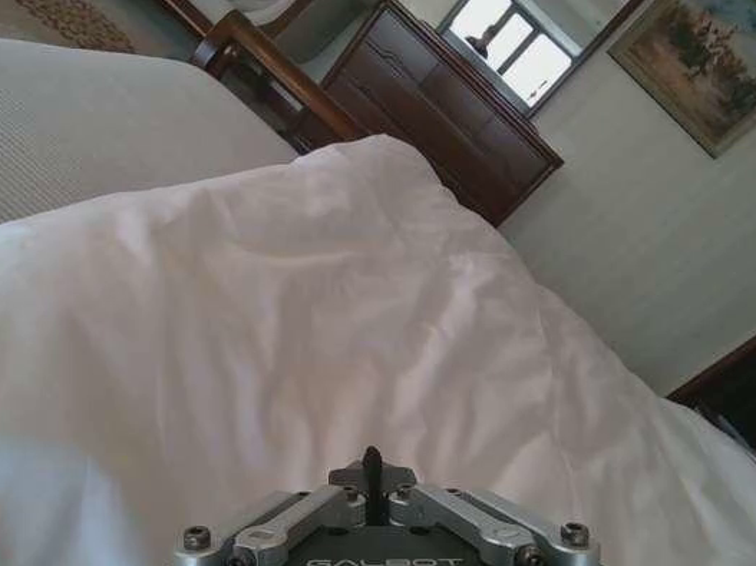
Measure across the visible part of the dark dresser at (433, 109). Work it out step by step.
Real span ~ 112.3 cm
Edges: (354, 38), (527, 195)
Span in the image = sqrt((527 - 354)**2 + (195 - 38)**2) = 234 px
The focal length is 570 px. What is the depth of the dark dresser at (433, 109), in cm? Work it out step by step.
Distance = focal length * real span / span in the image = 570 * 112.3 / 234 = 273.6 cm
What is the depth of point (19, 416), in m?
0.20
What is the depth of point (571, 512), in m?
0.53
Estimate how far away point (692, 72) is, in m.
2.79
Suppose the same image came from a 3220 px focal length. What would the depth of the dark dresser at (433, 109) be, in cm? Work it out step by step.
Distance = focal length * real span / span in the image = 3220 * 112.3 / 234 = 1545.3 cm
